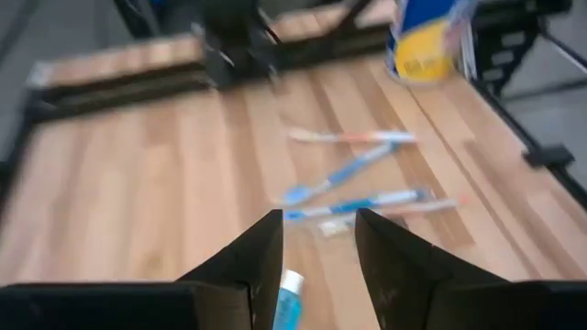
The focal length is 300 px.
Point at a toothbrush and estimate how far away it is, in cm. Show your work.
Location: (300, 192)
Opposite edges: (281, 202), (396, 148)
Apparent span = √((396 − 281)² + (202 − 148)²) = 127 px
Physical span ≈ 18.1 cm
Depth = focal length × physical span / apparent span = 300 × 18.1 / 127 = 42.8 cm
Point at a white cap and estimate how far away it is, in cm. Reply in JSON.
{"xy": [292, 280], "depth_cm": 32.1}
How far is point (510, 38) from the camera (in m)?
0.583
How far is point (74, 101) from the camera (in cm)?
52.5
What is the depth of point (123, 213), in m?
0.397
